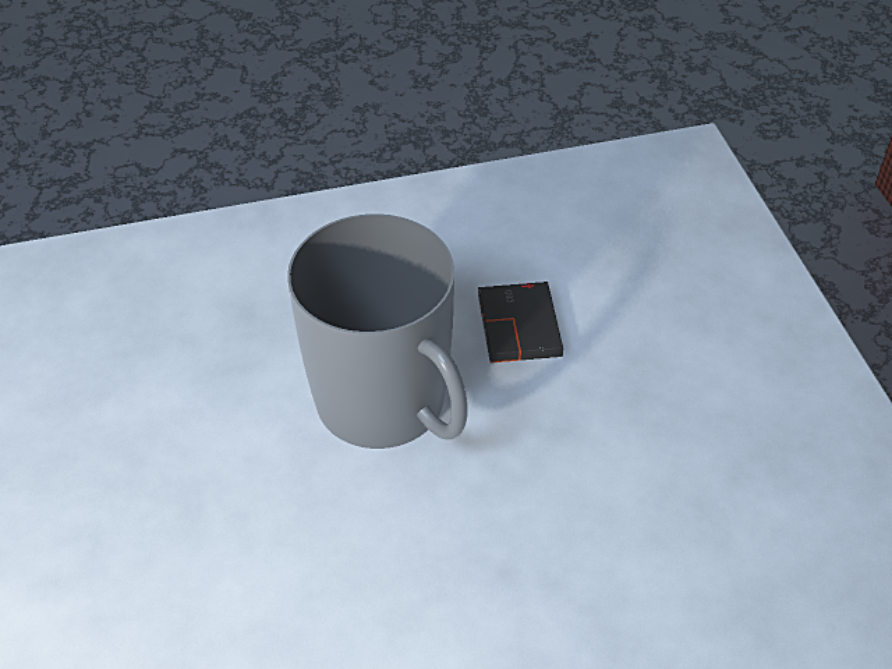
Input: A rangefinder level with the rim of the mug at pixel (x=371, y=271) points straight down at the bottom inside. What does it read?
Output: Around 116 mm.
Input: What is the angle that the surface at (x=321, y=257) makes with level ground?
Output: Around 89°.
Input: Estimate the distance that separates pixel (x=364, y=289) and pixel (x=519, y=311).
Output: Around 118 mm.
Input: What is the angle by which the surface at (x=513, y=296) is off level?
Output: Around 0°.
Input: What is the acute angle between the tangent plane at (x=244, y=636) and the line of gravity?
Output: Around 90°.
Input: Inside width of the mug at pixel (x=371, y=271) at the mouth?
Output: Around 97 mm.
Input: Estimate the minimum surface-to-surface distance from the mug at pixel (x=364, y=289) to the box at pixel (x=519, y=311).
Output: Around 36 mm.
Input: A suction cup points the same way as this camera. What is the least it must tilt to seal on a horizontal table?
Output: Around 41°.
